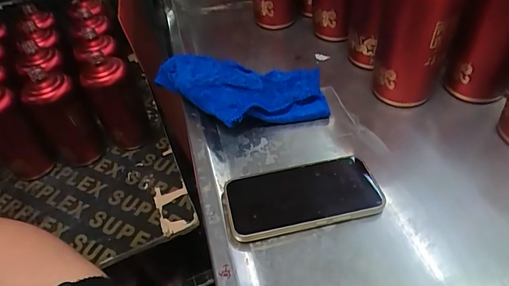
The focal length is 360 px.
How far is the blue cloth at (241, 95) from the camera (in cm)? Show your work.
Edges: (155, 82), (326, 101)
Actual span parallel to the image plane ≈ 23.1 cm
Span in pixels = sqrt((326 - 155)^2 + (101 - 82)^2) = 172 px
Depth = focal length * actual span / span in pixels = 360 * 23.1 / 172 = 48.3 cm
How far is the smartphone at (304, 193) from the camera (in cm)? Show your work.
Edges: (228, 216), (377, 184)
Actual span parallel to the image plane ≈ 16.1 cm
Span in pixels = sqrt((377 - 228)^2 + (216 - 184)^2) = 152 px
Depth = focal length * actual span / span in pixels = 360 * 16.1 / 152 = 38.1 cm
